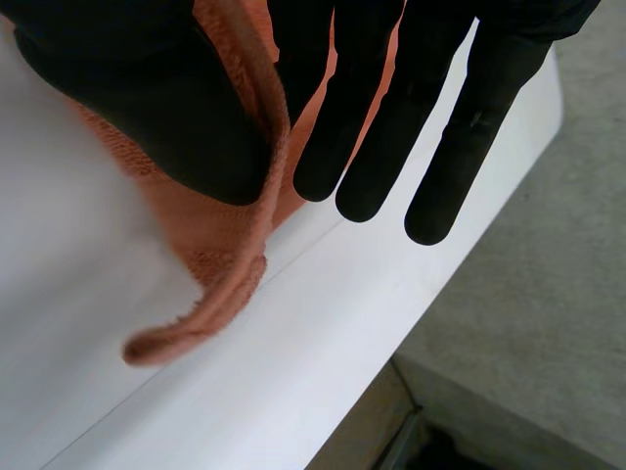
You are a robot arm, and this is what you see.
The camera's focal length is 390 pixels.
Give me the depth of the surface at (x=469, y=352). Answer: 1111 mm
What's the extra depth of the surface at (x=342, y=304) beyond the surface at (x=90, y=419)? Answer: 103 mm
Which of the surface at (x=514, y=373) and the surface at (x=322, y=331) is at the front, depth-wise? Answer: The surface at (x=322, y=331)
